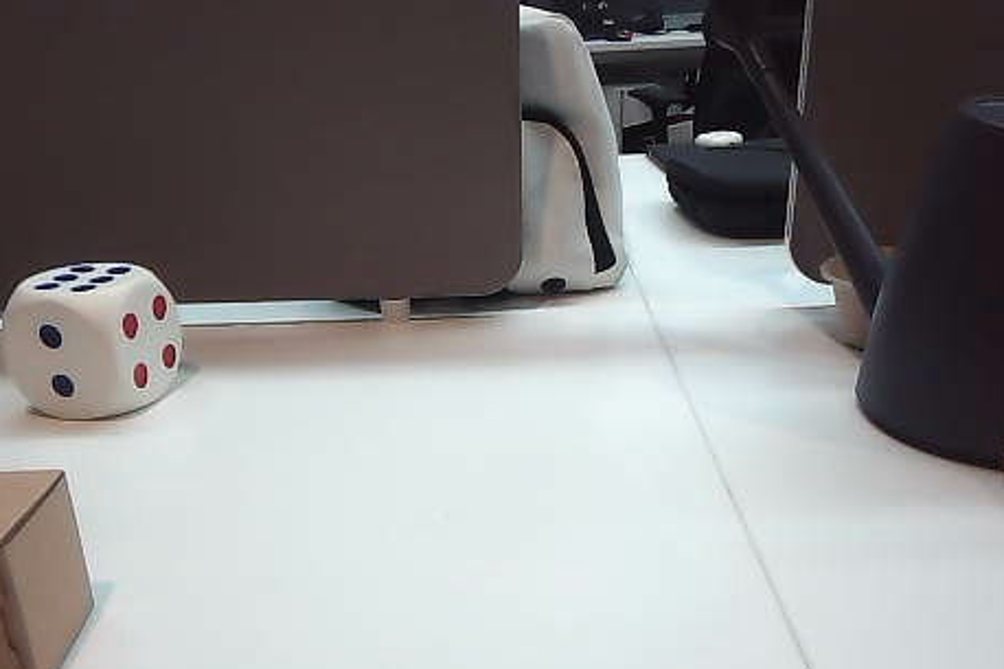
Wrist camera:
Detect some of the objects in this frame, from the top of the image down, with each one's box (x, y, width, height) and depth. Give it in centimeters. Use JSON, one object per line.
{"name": "black bag", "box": [649, 138, 142, 101], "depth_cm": 94.6}
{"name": "white dice", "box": [2, 261, 180, 158], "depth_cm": 59.7}

